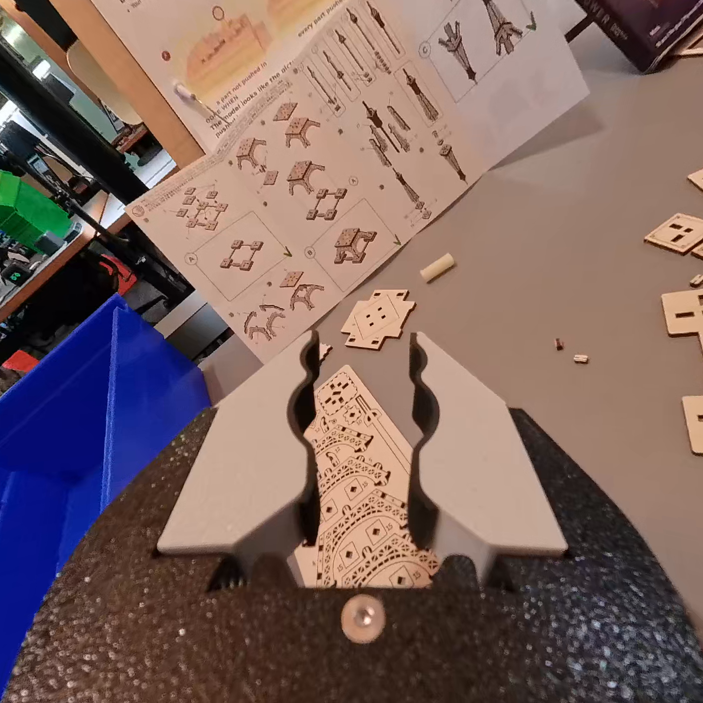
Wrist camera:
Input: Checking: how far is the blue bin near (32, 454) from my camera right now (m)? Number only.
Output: 0.354
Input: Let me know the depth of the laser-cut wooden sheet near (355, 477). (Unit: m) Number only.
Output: 0.209
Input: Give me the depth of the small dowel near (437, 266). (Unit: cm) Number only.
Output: 27.4
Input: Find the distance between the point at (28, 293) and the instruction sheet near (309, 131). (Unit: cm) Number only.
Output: 156.1
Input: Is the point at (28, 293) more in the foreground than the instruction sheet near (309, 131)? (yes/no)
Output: No
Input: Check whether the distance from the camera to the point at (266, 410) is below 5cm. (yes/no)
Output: No
